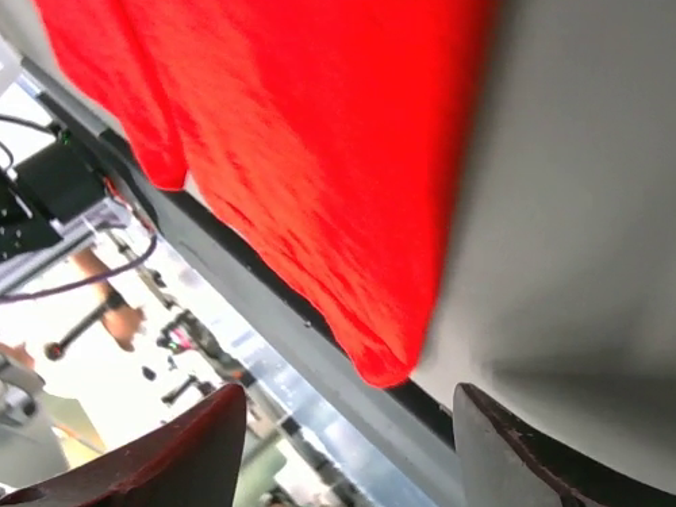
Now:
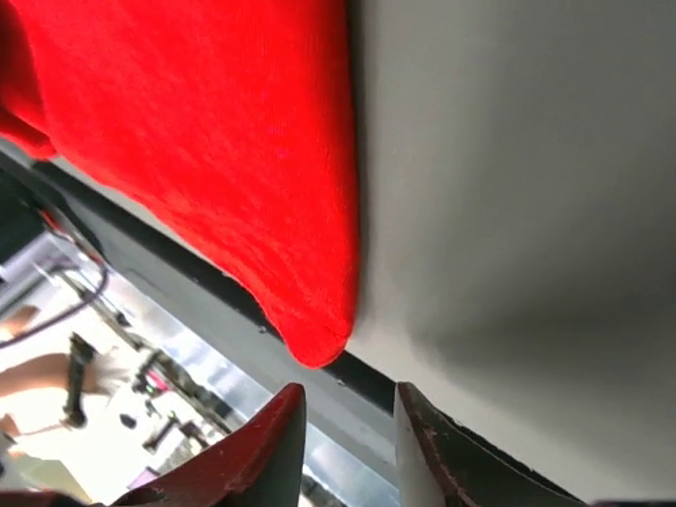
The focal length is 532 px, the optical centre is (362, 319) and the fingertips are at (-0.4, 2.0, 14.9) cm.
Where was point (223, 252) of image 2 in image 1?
[302, 274]
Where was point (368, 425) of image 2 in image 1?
[394, 422]
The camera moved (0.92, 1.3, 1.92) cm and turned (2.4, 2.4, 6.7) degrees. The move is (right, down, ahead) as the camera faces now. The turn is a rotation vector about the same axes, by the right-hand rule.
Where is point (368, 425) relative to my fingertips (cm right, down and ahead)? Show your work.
Same point in image 1: (394, 422)
Lens distortion: small
Corrected for the turn = (394, 422) rotated by (-2.4, -2.4, -6.7) degrees = (385, 442)
Disparity in x = 385 - 368 = 17 px
Pixels from centre = 385 - 362 = 23 px
Depth = (focal length * move right - pixels from centre * move ahead) / disparity = (532 * 0.92 - 23 * 1.92) / 17 = (489.44 - 44.16) / 17 = 445.28 / 17 = 26.2 cm
Right of the camera = (x - centre x) * depth / focal length = (368 - 362) * 26.2 / 532 = 0.3 cm
Down from the camera = (y - centre y) * depth / focal length = (425 - 319) * 26.2 / 532 = 5.2 cm
From the fingertips = (right, down, depth) - fingertips = (0.3, 5.2, 26.2) - (-0.4, 2.0, 14.9) = (0.7, 3.2, 11.3) cm
Would the fingertips close on that exact spot? no
